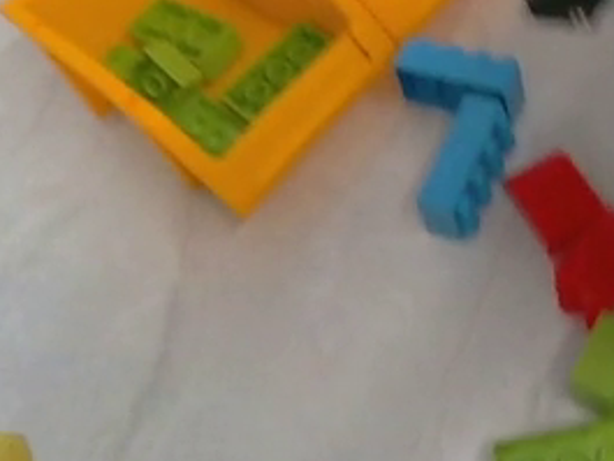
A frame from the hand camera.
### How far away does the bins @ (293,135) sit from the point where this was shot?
About 0.455m.

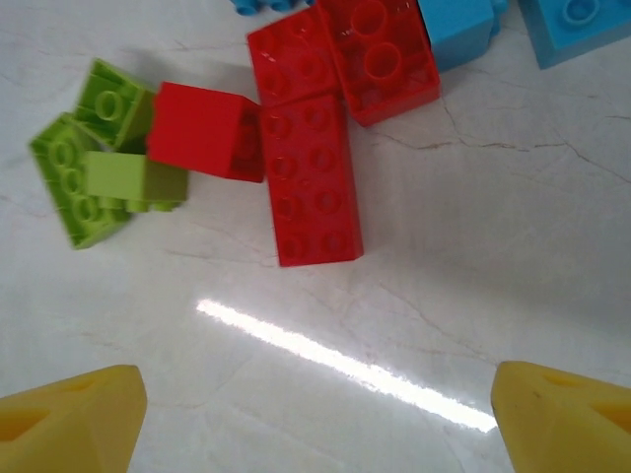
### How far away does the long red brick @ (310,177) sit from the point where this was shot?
About 0.150m.

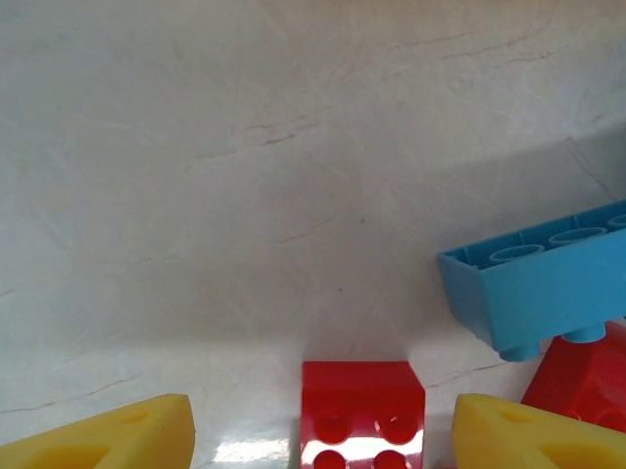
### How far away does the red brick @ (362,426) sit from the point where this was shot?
About 0.109m.

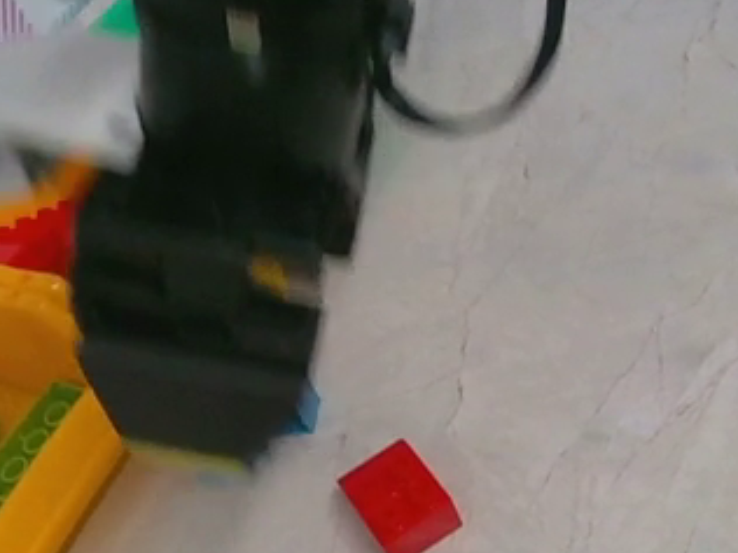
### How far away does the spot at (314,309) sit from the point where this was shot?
About 0.233m.

